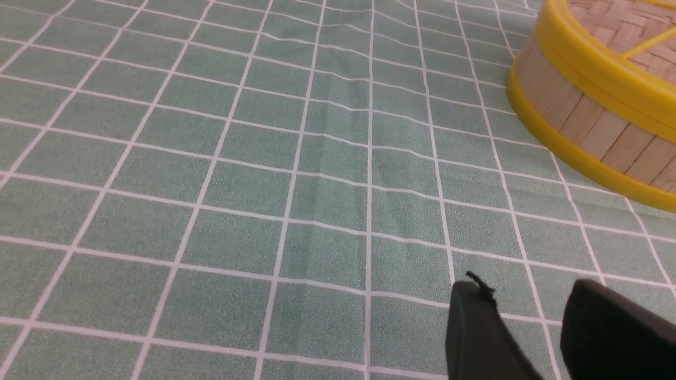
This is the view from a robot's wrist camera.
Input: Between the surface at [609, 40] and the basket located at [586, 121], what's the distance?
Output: Around 57 mm
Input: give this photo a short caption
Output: woven basket on a checked cloth
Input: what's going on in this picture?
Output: a green cloth with a white grid pattern covers a surface, with part of a yellow-rimmed woven basket at the top right and dark gripper fingers at the bottom right.
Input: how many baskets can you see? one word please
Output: one
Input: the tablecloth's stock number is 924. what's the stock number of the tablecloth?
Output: the tablecloth's stock number is 924.
